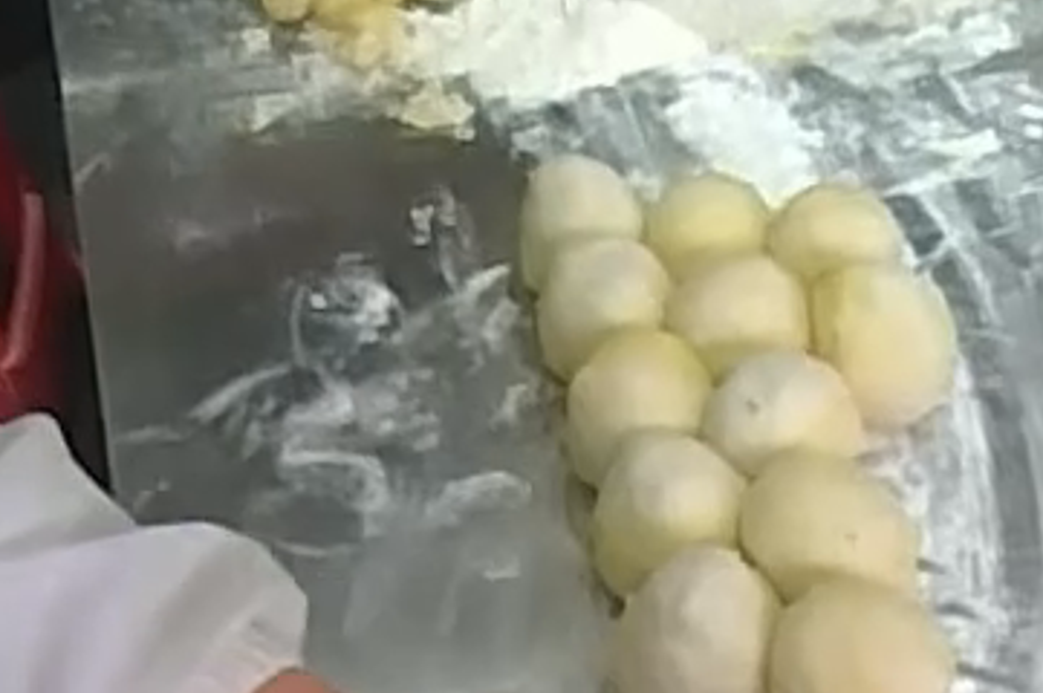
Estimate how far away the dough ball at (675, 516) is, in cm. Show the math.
Edges: (631, 437), (631, 594)
Actual span ~ 4.9 cm
Span in pixels = 594 - 437 = 157 px
Focal length ~ 1750 px
Depth = focal length * actual span / span in pixels = 1750 * 4.9 / 157 = 54.6 cm
